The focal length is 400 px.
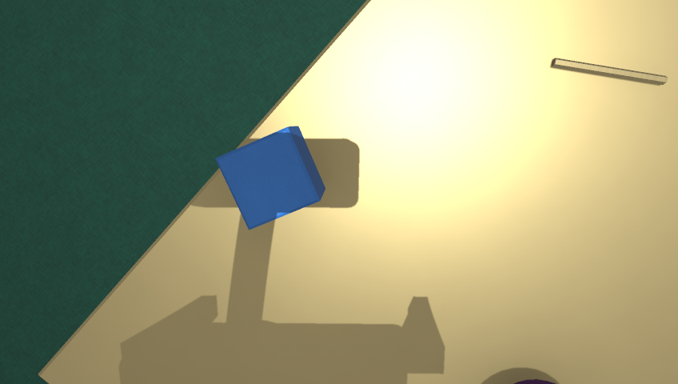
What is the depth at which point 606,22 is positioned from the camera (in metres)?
0.192

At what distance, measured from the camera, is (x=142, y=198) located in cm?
109.2

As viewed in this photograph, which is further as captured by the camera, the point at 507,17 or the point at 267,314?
the point at 267,314

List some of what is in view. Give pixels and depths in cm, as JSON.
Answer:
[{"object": "block", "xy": [272, 177], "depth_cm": 17.6}]

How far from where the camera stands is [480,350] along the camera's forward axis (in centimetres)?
22.5

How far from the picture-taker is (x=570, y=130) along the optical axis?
0.662 feet

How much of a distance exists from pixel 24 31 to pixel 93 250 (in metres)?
0.601

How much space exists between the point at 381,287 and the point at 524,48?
5.64 inches

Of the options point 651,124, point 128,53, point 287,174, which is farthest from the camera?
point 128,53

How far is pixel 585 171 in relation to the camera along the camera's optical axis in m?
0.205

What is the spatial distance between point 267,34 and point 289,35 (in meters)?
0.055

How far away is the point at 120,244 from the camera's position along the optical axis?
3.670ft

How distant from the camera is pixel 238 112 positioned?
1.040 metres

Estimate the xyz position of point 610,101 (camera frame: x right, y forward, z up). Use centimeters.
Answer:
(13.6, 19.8, 4.5)

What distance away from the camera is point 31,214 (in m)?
1.114

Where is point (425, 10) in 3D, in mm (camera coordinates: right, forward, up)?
(43, 195, 89)

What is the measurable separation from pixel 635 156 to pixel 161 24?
108.7cm

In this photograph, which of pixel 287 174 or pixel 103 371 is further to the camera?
pixel 103 371
